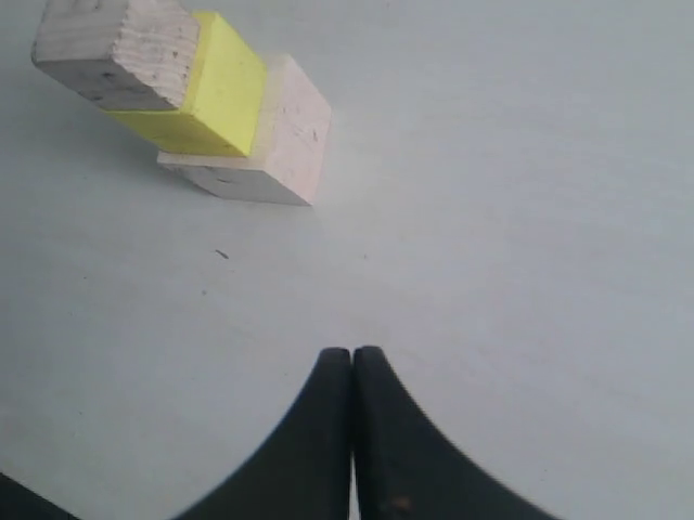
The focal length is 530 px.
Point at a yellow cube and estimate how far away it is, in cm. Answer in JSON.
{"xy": [215, 121], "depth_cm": 29.1}
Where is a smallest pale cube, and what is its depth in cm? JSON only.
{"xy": [280, 173], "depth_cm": 34.0}
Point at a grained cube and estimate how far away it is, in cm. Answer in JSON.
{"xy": [124, 53], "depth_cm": 23.6}
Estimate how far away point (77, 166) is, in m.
0.483
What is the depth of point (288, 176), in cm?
35.1
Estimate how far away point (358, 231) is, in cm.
37.6
